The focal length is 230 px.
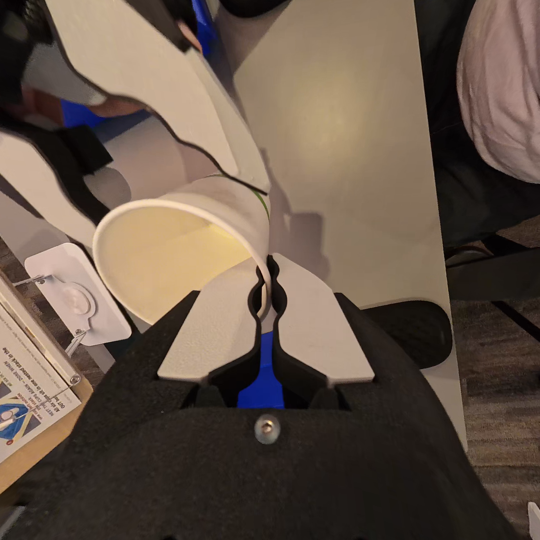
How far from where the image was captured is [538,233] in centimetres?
91.7

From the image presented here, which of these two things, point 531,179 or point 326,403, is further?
point 531,179

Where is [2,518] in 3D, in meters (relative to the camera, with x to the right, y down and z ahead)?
(-3.736, 3.476, 3.166)

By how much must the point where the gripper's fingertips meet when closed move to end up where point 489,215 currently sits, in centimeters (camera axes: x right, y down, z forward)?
(39.2, -8.9, 26.0)

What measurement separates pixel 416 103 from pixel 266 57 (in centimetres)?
18.7

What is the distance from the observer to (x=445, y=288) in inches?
13.40

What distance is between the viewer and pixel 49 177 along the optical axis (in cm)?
10.5

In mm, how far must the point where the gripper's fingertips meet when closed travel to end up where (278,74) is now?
268

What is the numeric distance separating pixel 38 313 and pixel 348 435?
2276 mm

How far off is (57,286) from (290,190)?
1.694 feet

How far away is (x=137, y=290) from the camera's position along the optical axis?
134mm

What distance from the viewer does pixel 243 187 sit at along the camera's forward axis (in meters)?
0.147

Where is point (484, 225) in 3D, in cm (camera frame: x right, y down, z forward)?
(39.6, -8.2, 41.8)

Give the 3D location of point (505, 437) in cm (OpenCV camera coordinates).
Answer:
(137.1, 97.5, 131.9)

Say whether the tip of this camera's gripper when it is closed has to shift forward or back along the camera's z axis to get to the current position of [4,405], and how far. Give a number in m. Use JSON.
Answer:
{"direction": "forward", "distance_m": 0.165}

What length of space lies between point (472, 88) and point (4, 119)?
483 millimetres

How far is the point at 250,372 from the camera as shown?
7.2cm

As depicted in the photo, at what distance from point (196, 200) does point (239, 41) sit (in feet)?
0.983

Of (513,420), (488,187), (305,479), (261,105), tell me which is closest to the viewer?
(305,479)

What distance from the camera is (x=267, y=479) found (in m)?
0.042

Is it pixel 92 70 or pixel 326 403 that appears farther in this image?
pixel 92 70

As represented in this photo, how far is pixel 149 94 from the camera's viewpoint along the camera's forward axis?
0.268 feet

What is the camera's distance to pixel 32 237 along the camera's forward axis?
444 millimetres

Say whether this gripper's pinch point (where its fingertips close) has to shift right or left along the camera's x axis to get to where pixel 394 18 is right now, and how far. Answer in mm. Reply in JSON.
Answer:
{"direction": "right", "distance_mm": 134}

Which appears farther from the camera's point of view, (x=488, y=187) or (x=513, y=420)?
(x=513, y=420)

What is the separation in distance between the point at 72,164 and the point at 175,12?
8.2cm

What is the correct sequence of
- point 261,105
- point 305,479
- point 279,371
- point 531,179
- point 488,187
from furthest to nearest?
point 488,187, point 531,179, point 261,105, point 279,371, point 305,479
